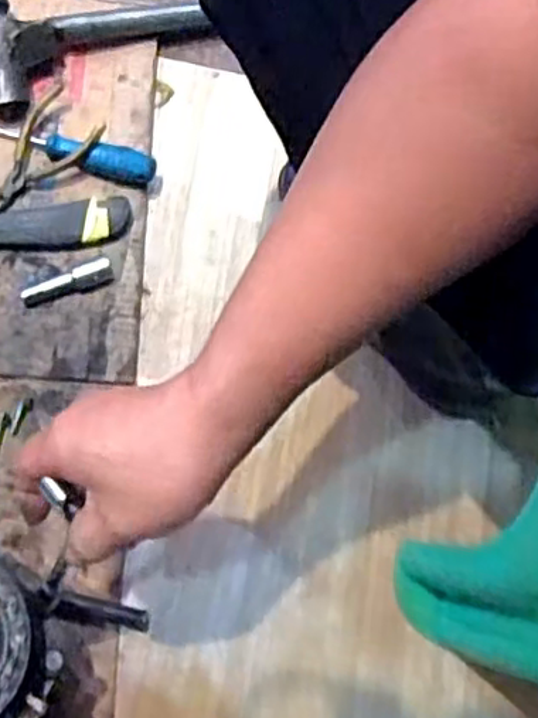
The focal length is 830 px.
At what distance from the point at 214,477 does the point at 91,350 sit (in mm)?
331

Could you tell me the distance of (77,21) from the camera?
2.262ft

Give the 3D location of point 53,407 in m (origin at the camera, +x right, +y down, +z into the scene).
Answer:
(-0.175, 0.038, 0.677)

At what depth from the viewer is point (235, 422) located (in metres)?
0.382

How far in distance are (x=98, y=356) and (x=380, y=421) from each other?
0.233 meters

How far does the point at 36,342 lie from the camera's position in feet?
2.243

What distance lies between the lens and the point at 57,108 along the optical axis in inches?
28.07

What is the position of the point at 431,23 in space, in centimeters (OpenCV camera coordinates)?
(6.1, -12.5, 30.6)

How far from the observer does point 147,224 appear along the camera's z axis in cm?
73.0

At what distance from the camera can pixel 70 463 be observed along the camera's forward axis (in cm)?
40.2

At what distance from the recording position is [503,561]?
0.591 m

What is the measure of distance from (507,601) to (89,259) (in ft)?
1.238

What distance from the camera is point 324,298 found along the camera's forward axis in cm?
35.2

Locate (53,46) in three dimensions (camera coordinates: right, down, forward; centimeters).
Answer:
(-19.3, -28.0, 69.8)

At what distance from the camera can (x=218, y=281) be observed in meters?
0.739
